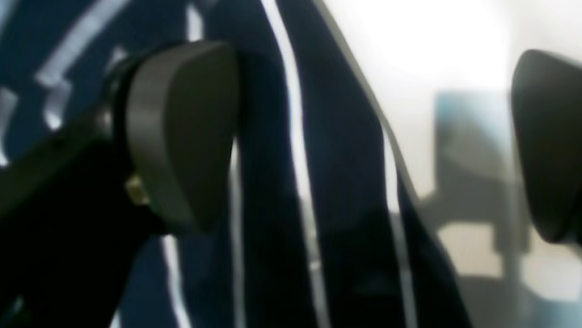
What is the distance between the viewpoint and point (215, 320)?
0.164 meters

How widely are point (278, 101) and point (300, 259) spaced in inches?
1.98

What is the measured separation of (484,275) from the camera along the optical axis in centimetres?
12.8

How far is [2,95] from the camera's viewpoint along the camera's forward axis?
0.148 meters

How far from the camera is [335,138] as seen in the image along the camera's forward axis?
13.5cm

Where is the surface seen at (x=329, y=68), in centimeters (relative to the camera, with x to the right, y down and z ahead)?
(1.2, -2.9, 13.2)

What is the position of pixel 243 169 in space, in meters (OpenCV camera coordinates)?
(-0.014, 0.001, 0.148)

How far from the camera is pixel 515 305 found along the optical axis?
0.126 meters

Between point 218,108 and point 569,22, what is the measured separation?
93 mm

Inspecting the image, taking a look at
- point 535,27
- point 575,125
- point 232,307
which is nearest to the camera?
point 575,125

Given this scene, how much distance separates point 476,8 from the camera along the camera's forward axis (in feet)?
0.371

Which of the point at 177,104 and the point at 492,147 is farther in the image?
the point at 492,147

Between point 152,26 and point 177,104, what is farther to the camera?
point 152,26

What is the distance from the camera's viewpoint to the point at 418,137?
12.6 cm

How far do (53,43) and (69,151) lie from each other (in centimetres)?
8.2

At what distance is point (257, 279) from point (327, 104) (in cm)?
6.3

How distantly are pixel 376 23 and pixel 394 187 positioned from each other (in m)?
0.049

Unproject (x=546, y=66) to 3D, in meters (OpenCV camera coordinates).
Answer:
(0.050, -0.019, 0.079)

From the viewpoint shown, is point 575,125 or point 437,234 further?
point 437,234

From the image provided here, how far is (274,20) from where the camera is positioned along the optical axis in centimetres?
13.4

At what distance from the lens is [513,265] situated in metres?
0.124

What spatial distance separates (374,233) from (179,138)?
0.074 meters

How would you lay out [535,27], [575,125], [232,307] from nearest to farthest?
[575,125] → [535,27] → [232,307]
